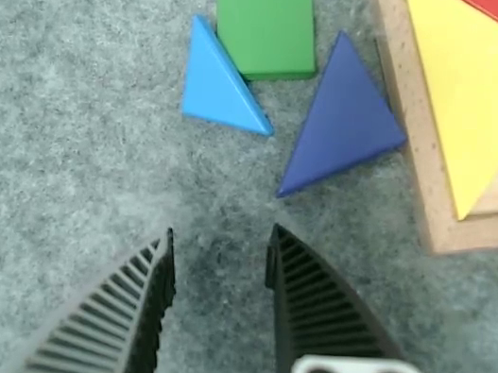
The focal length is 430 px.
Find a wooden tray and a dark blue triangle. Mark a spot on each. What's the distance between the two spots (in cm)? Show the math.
Wooden tray: at (425, 166), depth ≈ 14.5 cm
Dark blue triangle: at (340, 115), depth ≈ 14.9 cm
Gap in the image plane ≈ 3.3 cm
Depth gap = 14.9 - 14.5 = 0.4 cm
Distance = √(gap in the image plane² + depth gap²) = √(3.3² + 0.4²) = 3.3 cm
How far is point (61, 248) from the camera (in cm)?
15.5
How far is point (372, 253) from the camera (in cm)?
14.6
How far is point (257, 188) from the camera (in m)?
0.15
